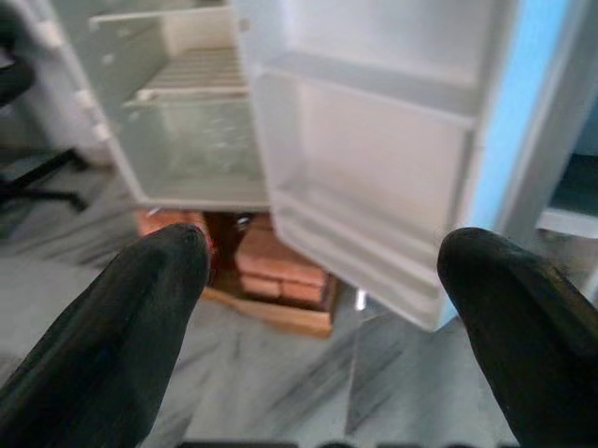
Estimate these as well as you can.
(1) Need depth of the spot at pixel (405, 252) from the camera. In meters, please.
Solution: about 0.556 m
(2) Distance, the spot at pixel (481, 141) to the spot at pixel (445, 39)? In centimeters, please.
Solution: about 11.6 cm
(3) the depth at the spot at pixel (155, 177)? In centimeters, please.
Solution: about 97.5 cm
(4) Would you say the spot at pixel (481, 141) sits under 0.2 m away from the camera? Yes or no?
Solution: no
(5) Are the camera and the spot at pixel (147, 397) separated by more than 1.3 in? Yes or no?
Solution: yes
